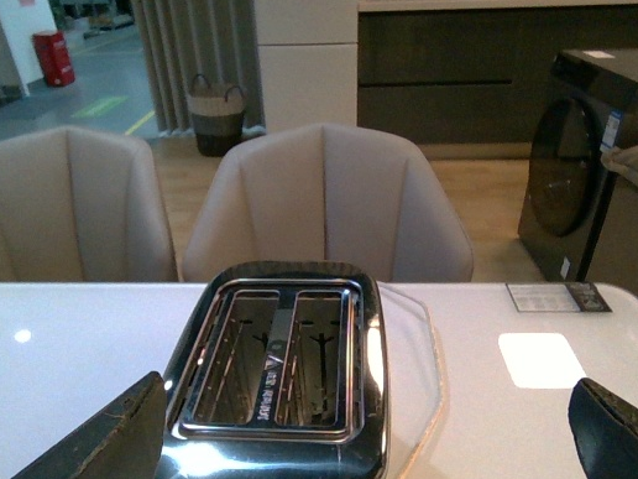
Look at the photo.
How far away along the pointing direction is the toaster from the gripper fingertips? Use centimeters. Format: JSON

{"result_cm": 10.6}

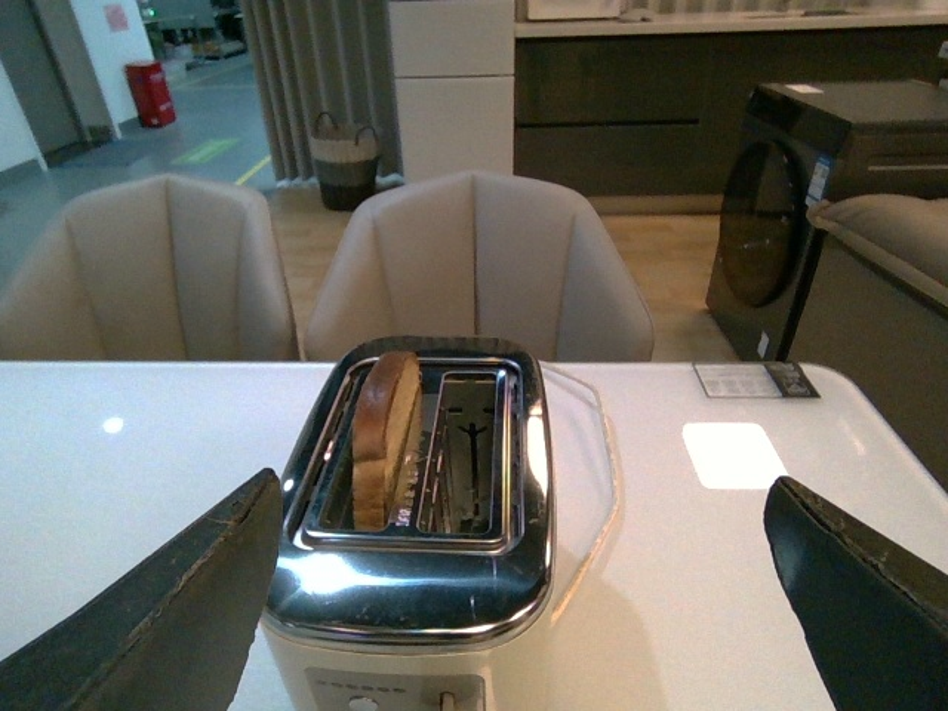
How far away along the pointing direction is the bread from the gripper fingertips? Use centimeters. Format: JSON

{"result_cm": 19.9}

